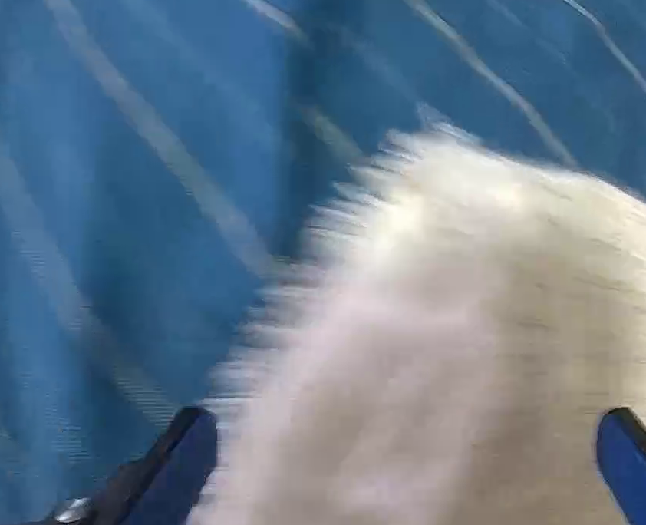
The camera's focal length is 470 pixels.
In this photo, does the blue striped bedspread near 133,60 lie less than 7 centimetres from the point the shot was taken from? No
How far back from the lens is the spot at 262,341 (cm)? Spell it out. Fourteen centimetres
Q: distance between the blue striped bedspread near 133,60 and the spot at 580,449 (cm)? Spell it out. Twenty centimetres
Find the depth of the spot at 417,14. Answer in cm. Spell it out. Sixteen centimetres
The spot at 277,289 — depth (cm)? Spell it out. Fourteen centimetres
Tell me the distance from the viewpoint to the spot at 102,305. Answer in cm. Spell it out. Fourteen centimetres
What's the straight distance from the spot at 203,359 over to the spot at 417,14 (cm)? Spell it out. Fourteen centimetres
